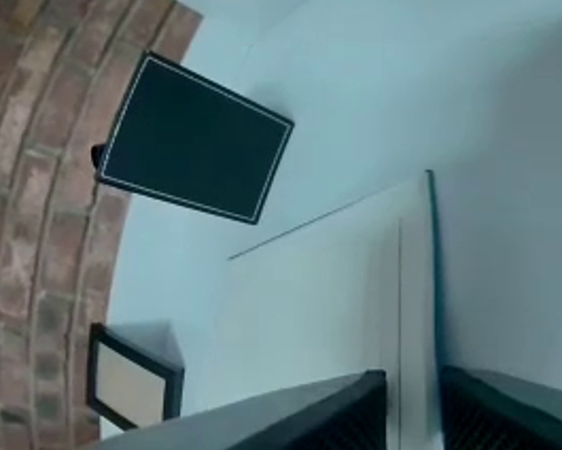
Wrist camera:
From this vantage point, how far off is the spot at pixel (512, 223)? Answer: 3.9 inches
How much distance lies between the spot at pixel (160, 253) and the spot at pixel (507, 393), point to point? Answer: 16.8 inches
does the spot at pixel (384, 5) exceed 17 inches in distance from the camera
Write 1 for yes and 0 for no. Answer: 0
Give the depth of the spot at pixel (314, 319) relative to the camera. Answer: 6.8 inches
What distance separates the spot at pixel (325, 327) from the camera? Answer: 6.5 inches
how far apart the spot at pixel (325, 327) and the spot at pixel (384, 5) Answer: 8.7 inches
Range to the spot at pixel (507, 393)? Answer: 2.7 inches
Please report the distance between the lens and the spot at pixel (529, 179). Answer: 3.8 inches
